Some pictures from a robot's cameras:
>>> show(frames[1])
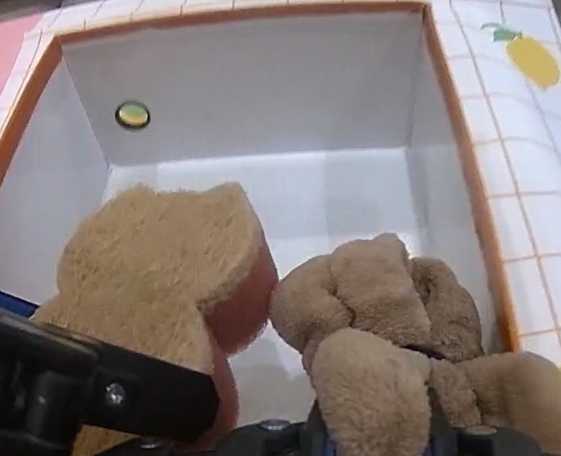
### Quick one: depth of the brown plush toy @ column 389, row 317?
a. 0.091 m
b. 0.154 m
b.

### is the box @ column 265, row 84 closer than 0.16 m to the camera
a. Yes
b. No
b.

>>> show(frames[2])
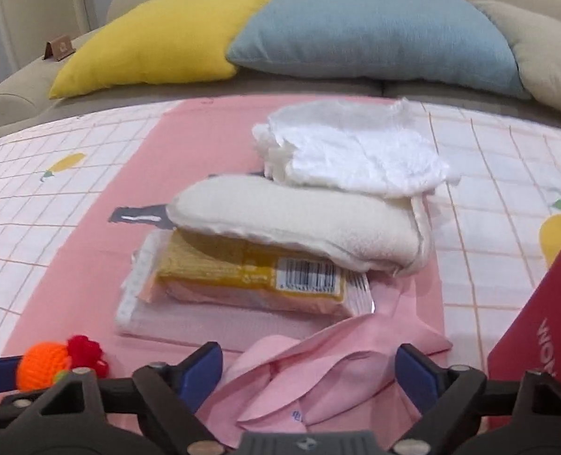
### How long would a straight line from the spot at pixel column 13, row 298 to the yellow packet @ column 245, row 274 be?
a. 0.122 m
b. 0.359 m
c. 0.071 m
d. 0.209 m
d.

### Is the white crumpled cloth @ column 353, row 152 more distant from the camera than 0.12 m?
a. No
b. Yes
b.

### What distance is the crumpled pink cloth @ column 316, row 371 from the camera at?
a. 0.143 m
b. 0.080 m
a.

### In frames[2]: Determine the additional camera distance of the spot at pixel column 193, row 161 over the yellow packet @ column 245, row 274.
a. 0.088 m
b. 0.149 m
b.

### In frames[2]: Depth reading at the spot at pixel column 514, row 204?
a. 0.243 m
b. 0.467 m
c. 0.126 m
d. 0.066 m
a.

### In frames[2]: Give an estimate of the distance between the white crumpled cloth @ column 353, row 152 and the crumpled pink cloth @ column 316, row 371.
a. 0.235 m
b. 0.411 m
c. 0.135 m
c.

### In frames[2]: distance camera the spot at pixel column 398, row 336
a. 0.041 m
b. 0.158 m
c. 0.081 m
b.

